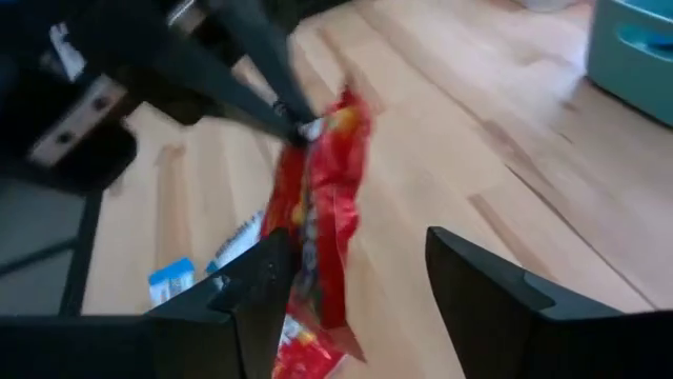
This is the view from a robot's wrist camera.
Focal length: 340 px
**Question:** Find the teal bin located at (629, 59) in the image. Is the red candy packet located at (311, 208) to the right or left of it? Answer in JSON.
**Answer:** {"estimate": "left"}

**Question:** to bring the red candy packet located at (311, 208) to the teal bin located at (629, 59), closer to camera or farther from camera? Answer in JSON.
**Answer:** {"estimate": "farther"}

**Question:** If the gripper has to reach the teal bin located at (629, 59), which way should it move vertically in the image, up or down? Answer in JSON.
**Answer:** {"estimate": "up"}

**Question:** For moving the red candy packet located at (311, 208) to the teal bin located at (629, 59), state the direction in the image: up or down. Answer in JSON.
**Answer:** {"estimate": "up"}

